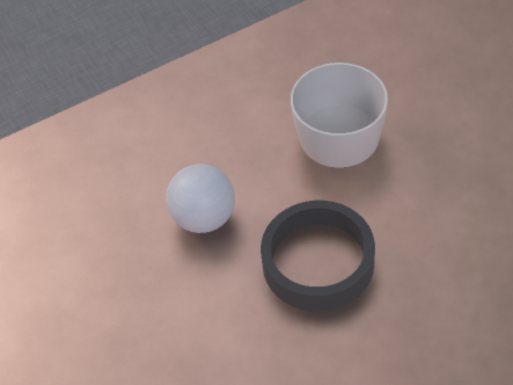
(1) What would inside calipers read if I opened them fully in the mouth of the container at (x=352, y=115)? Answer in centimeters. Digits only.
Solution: 8.0
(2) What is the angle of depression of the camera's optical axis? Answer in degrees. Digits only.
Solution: 53
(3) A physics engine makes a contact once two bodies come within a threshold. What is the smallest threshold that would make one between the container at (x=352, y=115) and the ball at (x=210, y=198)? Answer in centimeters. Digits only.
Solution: 7.7
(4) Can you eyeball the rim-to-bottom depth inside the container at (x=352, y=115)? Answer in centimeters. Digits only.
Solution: 4.8
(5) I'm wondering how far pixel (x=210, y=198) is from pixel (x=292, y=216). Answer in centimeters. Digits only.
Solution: 7.0
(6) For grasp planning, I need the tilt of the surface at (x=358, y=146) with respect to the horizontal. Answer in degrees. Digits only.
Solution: 83
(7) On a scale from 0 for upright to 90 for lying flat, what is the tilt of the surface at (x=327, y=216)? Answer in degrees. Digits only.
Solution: 0
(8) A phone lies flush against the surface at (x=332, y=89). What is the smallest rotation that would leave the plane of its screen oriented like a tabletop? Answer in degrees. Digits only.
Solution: 82
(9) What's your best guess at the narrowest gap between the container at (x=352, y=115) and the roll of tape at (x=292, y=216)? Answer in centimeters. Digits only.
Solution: 5.0
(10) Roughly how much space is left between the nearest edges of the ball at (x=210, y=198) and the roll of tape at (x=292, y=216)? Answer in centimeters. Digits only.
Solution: 3.3
